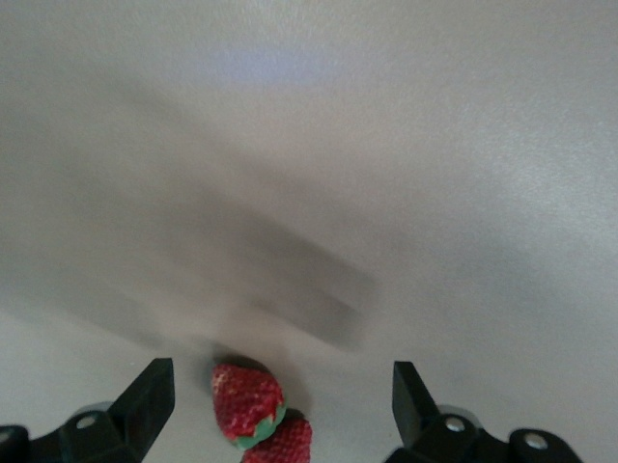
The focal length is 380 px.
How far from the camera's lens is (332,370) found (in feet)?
0.580

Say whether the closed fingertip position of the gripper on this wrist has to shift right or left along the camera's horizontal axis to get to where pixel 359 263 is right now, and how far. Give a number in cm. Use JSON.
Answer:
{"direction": "right", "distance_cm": 3.1}

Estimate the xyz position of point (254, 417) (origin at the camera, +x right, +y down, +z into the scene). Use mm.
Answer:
(-24, 78, 156)

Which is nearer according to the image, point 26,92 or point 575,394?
point 26,92

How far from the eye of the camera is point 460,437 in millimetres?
99

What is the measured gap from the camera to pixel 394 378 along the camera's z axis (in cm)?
14.3

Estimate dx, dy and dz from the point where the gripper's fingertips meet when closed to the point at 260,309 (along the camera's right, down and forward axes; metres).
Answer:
(-0.012, -0.026, 0.001)

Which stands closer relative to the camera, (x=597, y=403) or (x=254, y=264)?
(x=254, y=264)

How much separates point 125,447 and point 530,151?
0.159m

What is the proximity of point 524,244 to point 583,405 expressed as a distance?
9.9 centimetres

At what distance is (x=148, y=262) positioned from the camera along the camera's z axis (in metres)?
0.156

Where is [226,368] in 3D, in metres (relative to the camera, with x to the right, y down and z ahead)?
(-0.039, 0.063, 0.171)

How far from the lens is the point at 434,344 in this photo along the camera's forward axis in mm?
170

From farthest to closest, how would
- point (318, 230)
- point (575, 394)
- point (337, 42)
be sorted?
point (575, 394)
point (318, 230)
point (337, 42)

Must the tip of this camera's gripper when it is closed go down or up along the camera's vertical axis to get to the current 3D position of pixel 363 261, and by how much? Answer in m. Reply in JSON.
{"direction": "up", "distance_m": 0.048}

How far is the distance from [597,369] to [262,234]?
16.9 cm

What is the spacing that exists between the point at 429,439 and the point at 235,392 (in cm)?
9.2

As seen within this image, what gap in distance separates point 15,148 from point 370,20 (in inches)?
5.40

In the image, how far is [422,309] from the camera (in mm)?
163

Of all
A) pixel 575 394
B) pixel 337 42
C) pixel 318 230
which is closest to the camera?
pixel 337 42

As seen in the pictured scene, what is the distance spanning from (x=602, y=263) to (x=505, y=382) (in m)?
0.070

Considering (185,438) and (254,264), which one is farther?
(185,438)

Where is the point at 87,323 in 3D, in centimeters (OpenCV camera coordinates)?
(-10.2, 4.1, 16.8)

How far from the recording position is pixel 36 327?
16.9 cm

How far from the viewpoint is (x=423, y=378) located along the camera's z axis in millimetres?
178

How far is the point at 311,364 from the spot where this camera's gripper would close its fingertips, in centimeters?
1.6

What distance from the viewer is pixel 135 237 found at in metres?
0.152
